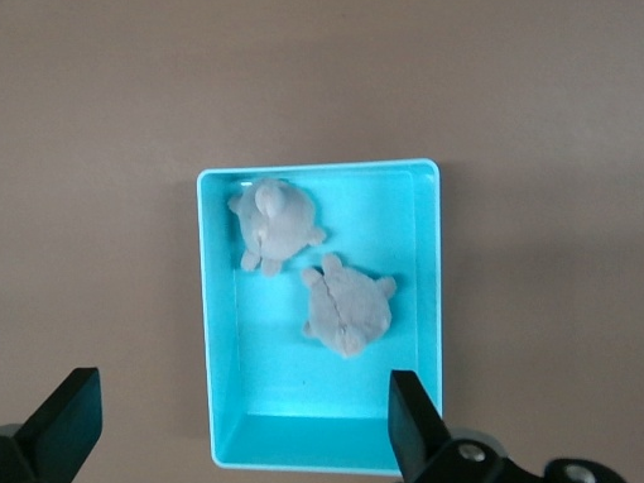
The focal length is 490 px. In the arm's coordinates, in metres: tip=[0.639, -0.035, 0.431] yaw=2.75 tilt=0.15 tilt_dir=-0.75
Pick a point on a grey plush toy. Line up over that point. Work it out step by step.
Grey plush toy: at (349, 309)
Spot straight below the gripper: (318, 252)
Error right in the picture ≈ 0.035 m
Error up in the picture ≈ -0.054 m
Picture right, in the arm's axes = (cos(yaw), sin(yaw)) = (cos(2.75), sin(2.75)) = (-0.924, 0.382)
Picture up, in the arm's axes = (-sin(yaw), cos(yaw)) = (-0.382, -0.924)
Move = error right × picture right + error up × picture up = 0.035 × (-0.924, 0.382) + (-0.054) × (-0.382, -0.924) = (-0.012, 0.063) m
Goal = tip + move = (0.639, -0.035) + (-0.012, 0.063) = (0.627, 0.028) m
Length of the move = √((-0.012)² + 0.063²) = 0.064 m
Lined up already (within 0.02 m)? 0.064 ≥ 0.02, so no
